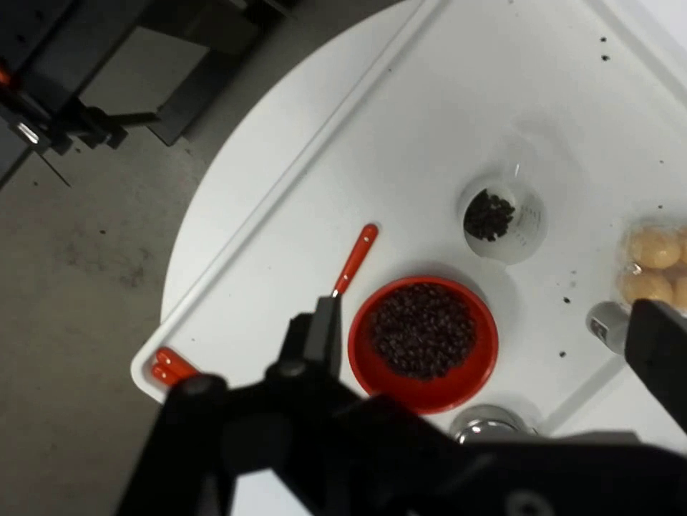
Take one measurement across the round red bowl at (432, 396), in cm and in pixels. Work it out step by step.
Actual size ≈ 17.1 cm
Opposite edges: (355, 316), (492, 369)
Size in pixels = √((492 - 355)² + (369 - 316)²) = 147 px
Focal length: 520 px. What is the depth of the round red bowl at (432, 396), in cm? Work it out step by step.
Depth = focal length · actual size / size in pixels = 520 · 17.1 / 147 = 60.5 cm
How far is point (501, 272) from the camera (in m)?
0.621
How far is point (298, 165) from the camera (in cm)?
55.1
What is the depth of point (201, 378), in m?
0.105
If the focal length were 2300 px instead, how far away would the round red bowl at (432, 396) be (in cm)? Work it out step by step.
Depth = focal length · actual size / size in pixels = 2300 · 17.1 / 147 = 267.6 cm
